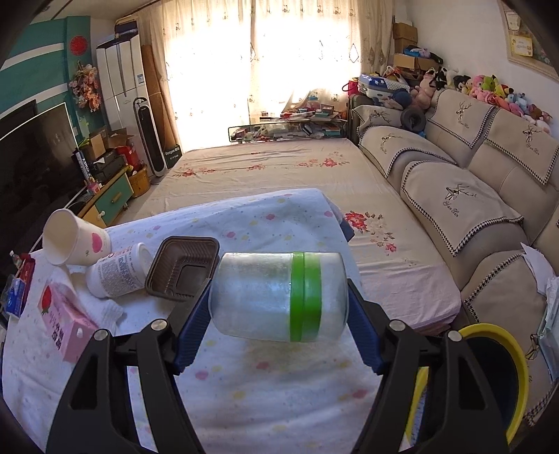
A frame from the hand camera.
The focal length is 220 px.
Where along the depth axis is the flowered tablecloth at (245, 391), counting from the camera? -> approximately 12.5 cm
Where along the depth axis is the spot at pixel (245, 282), counting from the camera? -> approximately 10.8 cm
Where along the depth axis is the spot at pixel (224, 101), counting from the camera? -> approximately 216.7 cm
Where along the depth axis is the spot at pixel (293, 254), counting from the camera? -> approximately 12.3 cm
Where along the depth axis is the spot at pixel (168, 216), counting from the camera? -> approximately 25.6 cm
Where along the depth axis is the spot at pixel (453, 145), counting from the camera? -> approximately 111.3 cm
Is the spot at pixel (309, 138) less than 500 cm from the camera? Write 1 for yes and 0 for no. -> 1
